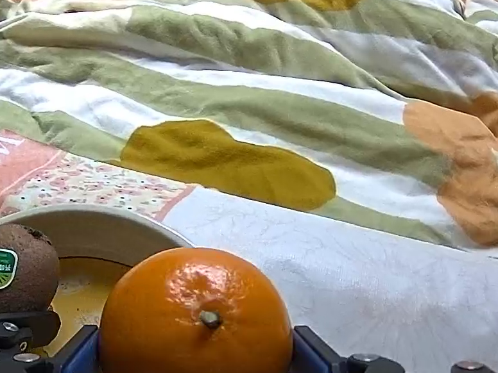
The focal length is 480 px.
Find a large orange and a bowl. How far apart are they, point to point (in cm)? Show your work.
Large orange: at (194, 326), depth ≈ 11.8 cm
Bowl: at (97, 242), depth ≈ 26.0 cm
Difference in the image plane ≈ 5.4 cm
Depth difference = 26.0 - 11.8 = 14.2 cm
Distance = √(difference in the image plane² + depth difference²) = √(5.4² + 14.2²) = 15.2 cm
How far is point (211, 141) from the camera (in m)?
0.57
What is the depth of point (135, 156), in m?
0.58
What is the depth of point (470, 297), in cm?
24.4
